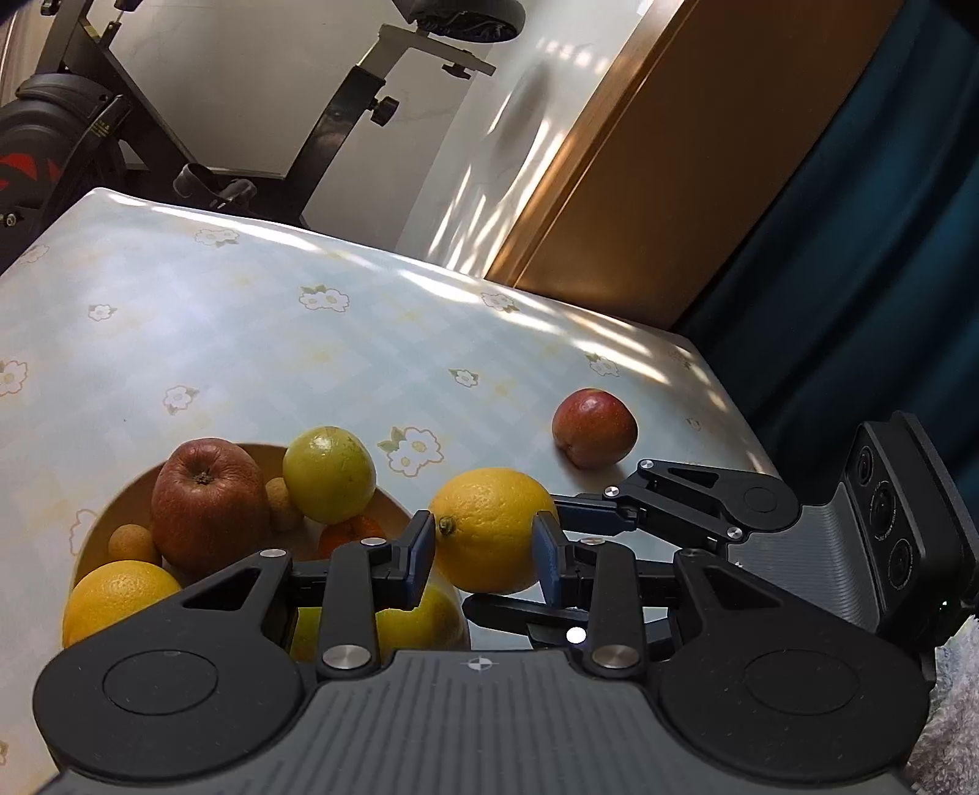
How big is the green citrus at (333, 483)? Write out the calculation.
Actual span ≈ 4.6 cm
Edges: (312, 429), (347, 519)
Span in the image = sqrt((347 - 312)^2 + (519 - 429)^2) = 97 px
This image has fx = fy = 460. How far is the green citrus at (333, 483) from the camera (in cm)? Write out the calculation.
Distance from the camera = focal length * actual span / span in the image = 460 * 4.6 / 97 = 21.8 cm
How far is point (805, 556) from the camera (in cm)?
15.3
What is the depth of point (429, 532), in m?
0.129
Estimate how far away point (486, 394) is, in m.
0.383
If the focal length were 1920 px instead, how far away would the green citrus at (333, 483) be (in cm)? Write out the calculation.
Distance from the camera = focal length * actual span / span in the image = 1920 * 4.6 / 97 = 91.1 cm
